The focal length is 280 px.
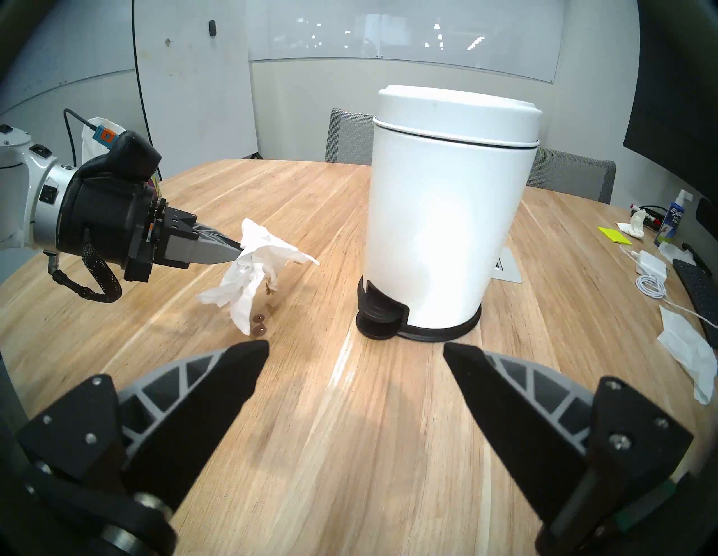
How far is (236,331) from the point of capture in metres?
0.340

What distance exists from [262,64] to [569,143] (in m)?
2.932

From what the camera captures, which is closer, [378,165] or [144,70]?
[378,165]

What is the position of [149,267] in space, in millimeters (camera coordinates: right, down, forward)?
(-153, -3, 187)

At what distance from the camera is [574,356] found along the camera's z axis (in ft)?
1.048

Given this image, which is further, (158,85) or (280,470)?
(158,85)

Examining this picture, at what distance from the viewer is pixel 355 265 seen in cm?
46.7

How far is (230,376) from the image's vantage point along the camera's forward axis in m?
0.082

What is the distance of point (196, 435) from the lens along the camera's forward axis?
0.214 ft

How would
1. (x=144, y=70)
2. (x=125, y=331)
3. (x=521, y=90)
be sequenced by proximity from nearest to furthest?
1. (x=125, y=331)
2. (x=144, y=70)
3. (x=521, y=90)

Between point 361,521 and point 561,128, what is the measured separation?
9.536 ft

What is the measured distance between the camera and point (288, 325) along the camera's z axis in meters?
0.352

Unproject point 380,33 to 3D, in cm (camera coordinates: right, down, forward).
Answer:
(21.7, -201.0, 202.9)

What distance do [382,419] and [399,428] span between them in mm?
19

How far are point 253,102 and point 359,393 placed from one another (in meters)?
3.100

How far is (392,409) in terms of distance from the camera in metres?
0.267

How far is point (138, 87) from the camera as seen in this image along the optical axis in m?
1.424

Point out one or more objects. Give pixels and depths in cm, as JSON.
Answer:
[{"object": "crumpled white tissue", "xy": [255, 268], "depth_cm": 28.5}, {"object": "spill", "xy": [259, 329], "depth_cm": 34.4}]
